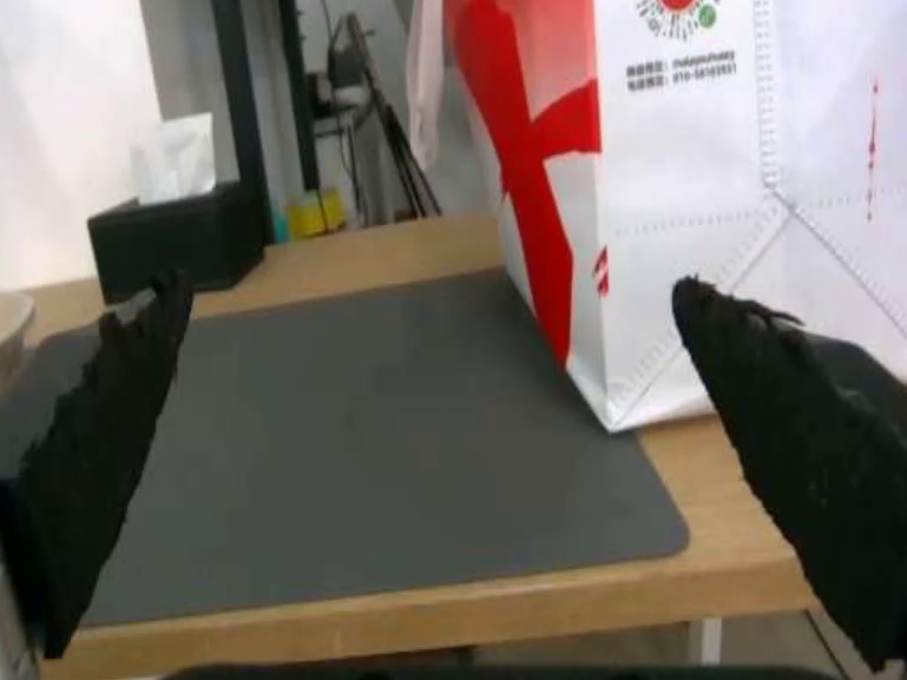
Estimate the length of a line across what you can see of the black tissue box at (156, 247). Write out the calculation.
Real size ≈ 23.2 cm
Endpoints: (95, 260), (263, 227)
Size in the image = √((263 - 95)² + (260 - 227)²) = 171 px
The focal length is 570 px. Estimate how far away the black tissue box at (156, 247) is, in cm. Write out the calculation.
Depth = focal length × real size / size in the image = 570 × 23.2 / 171 = 77.3 cm
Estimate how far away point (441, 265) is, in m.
0.699
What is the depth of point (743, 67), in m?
0.314
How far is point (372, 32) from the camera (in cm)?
295.9
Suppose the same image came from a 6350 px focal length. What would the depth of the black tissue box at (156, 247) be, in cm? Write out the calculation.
Depth = focal length × real size / size in the image = 6350 × 23.2 / 171 = 861.5 cm
